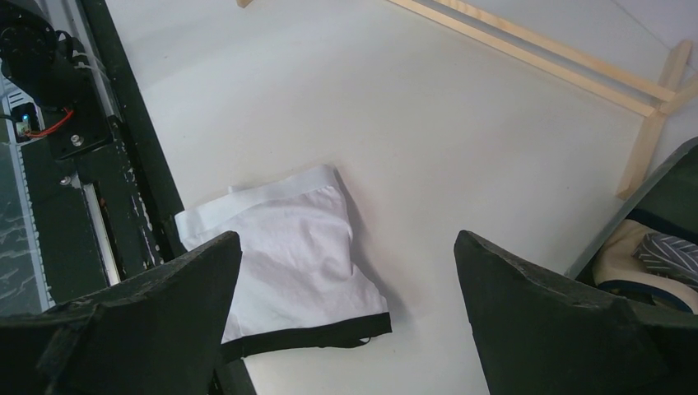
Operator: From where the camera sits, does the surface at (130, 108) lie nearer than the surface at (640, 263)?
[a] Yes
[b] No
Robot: b
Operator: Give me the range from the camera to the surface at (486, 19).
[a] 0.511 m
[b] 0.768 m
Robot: a
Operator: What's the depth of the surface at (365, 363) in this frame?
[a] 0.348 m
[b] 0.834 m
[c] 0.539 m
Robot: a
